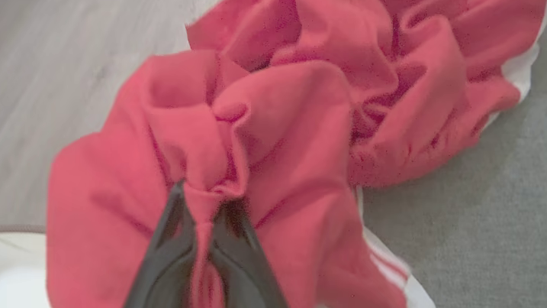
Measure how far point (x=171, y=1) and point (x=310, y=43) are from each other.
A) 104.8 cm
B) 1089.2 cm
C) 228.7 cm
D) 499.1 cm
A
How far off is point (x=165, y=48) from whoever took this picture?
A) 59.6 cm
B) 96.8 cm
B
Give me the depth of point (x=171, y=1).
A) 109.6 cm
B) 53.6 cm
A
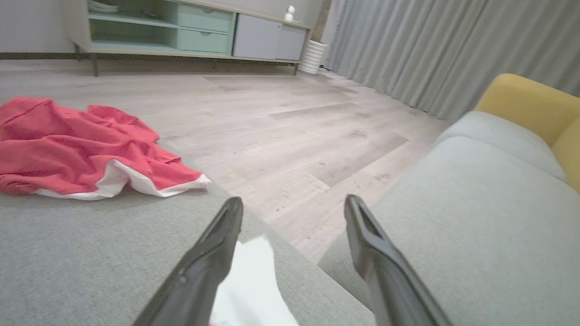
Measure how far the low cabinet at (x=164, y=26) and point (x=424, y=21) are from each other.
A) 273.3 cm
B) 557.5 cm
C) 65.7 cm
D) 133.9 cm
A
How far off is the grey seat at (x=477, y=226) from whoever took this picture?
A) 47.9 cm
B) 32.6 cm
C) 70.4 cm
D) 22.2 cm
A
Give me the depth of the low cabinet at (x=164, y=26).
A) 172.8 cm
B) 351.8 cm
A
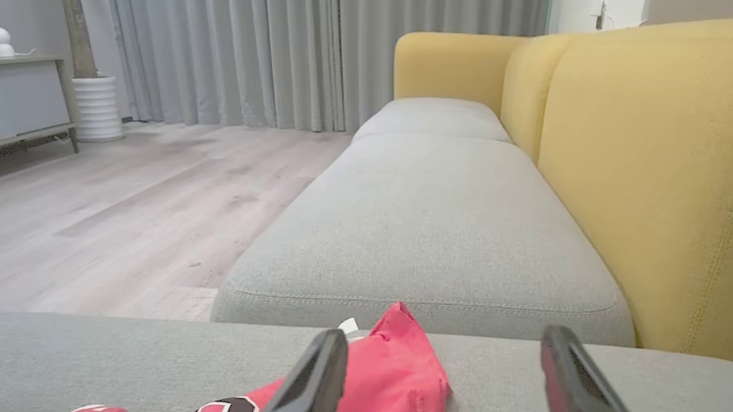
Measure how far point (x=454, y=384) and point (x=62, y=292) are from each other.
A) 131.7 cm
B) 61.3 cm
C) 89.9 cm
A
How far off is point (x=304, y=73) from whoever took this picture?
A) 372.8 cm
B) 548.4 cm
A
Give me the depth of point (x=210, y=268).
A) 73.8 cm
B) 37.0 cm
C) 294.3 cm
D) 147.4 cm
D
